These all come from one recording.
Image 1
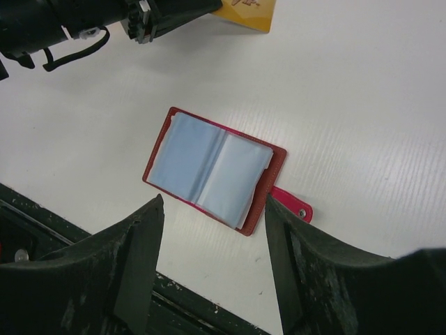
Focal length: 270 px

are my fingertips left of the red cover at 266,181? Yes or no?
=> Yes.
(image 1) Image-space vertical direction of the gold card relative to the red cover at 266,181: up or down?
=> Up.
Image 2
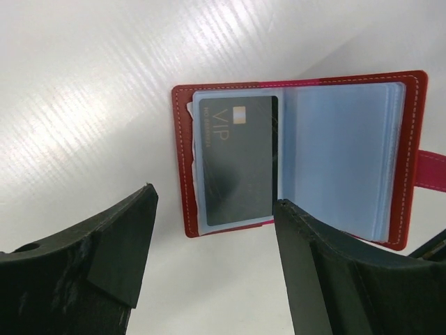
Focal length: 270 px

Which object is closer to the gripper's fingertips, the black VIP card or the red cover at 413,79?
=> The black VIP card.
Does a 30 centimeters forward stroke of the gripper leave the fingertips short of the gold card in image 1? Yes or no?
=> No.
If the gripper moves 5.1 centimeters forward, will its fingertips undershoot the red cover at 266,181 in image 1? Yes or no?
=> Yes.
